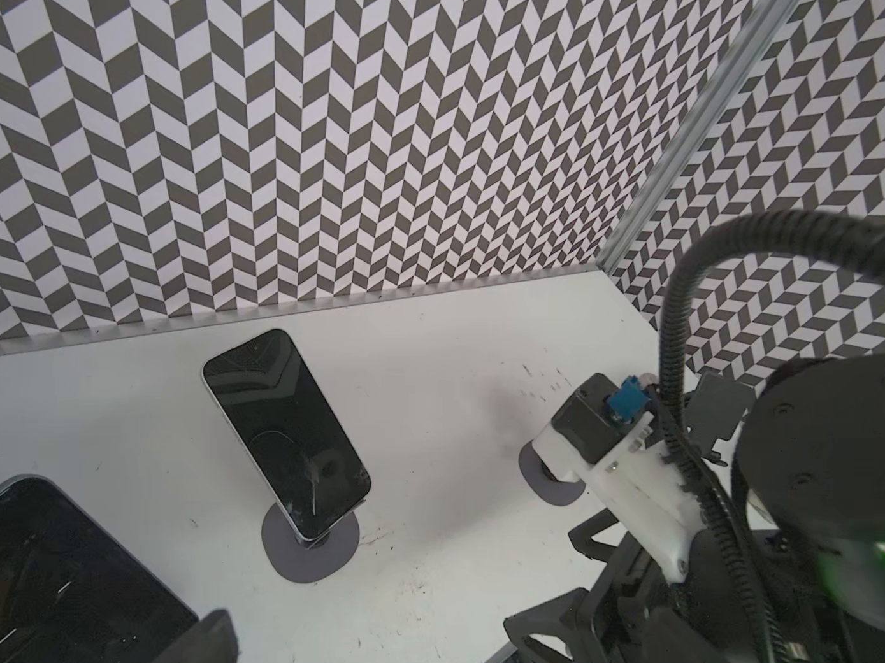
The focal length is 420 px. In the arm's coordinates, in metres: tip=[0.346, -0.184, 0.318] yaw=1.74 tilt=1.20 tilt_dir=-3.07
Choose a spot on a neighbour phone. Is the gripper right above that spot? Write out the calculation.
Neighbour phone: pixel (24, 586)
Going straight down, the gripper lands: below the image
Offset right in the image ≈ -0.164 m
Offset up in the image ≈ 0.048 m
Image right, in the arm's axes = (cos(yaw), sin(yaw)) = (cos(1.74), sin(1.74)) = (-0.168, 0.986)
Image up, in the arm's axes = (-sin(yaw), cos(yaw)) = (-0.986, -0.168)
Move = offset right × image right + offset up × image up = -0.164 × (-0.168, 0.986) + 0.048 × (-0.986, -0.168) = (-0.020, -0.170) m
Goal = tip + move = (0.346, -0.184) + (-0.020, -0.170) = (0.326, -0.354) m
Distance to move = √((-0.020)² + (-0.170)²) = 0.171 m
Lined up (within 0.02 m)? 0.171 ≥ 0.02, so no
